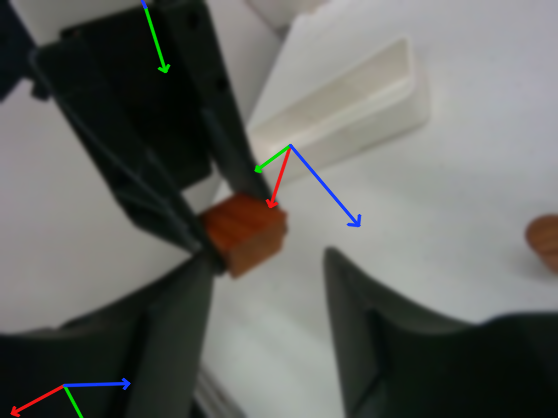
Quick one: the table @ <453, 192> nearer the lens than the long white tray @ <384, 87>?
Yes.

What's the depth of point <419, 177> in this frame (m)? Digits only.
0.38

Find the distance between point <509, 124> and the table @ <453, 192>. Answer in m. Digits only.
0.08

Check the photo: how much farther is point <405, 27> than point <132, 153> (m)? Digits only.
0.33

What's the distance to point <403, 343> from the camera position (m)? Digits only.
0.05

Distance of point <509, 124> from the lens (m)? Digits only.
0.33

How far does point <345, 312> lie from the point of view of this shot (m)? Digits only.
0.10

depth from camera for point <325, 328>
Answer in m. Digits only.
0.40

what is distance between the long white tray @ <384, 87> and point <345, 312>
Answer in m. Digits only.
0.42

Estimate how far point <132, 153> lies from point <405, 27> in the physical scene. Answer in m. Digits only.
0.47

